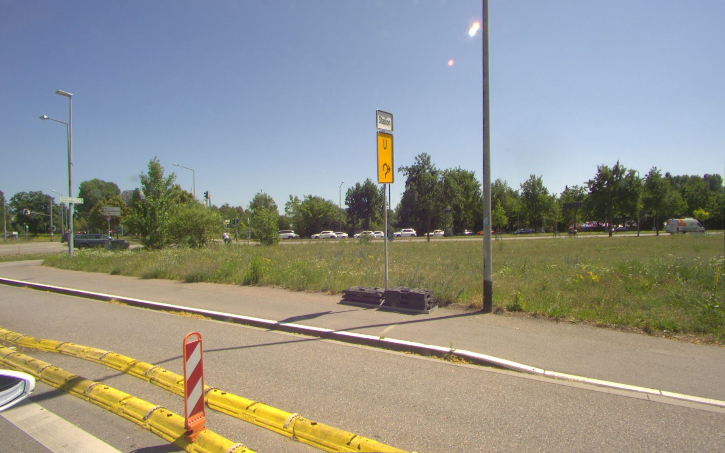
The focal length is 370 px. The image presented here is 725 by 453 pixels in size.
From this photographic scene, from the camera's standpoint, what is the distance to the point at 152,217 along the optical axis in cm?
2421

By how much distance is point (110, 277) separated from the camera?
12.1 meters

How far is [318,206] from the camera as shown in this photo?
69.1 meters

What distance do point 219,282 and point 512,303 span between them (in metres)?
7.65

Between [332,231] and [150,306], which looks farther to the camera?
[332,231]

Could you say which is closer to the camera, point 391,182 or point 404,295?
point 404,295

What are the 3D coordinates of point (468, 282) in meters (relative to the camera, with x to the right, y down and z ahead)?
(2.71, 1.22, 9.54)

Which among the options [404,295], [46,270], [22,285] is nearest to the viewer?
[404,295]

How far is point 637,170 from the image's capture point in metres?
51.4

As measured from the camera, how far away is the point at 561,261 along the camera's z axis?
1685cm

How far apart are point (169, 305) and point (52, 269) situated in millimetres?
11065

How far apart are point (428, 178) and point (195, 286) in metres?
37.2

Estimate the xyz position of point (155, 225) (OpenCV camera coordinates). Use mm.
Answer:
(-13927, -500, 24888)

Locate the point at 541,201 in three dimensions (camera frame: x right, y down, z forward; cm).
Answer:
(3786, -661, 7872)

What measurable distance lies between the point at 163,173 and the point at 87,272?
12573mm

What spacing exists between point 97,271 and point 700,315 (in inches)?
678

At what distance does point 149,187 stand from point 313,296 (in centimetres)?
2126

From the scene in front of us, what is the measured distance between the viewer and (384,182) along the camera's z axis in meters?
6.93

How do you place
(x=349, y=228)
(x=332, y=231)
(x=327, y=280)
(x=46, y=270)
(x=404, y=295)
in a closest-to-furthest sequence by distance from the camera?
(x=404, y=295), (x=327, y=280), (x=46, y=270), (x=332, y=231), (x=349, y=228)

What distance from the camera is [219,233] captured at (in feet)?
89.1

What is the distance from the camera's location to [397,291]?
6728 millimetres

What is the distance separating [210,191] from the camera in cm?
4382

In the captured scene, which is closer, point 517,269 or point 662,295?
point 662,295
